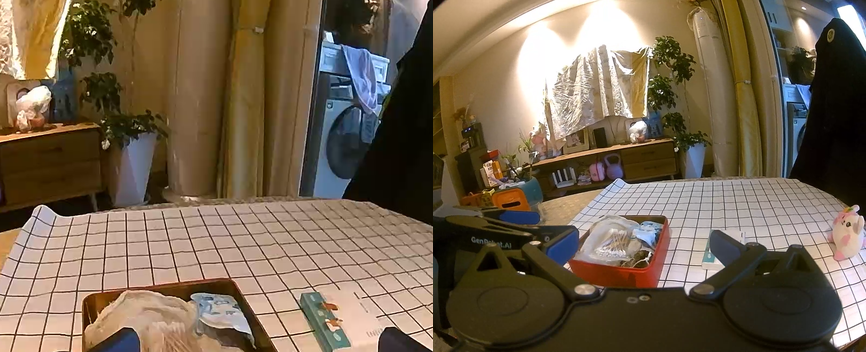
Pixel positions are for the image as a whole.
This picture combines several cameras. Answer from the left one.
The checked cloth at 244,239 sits 67 centimetres from the camera.
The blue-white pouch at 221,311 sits 36 centimetres from the camera.
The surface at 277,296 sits 50 centimetres from the camera.
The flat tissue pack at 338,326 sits 40 centimetres from the camera.
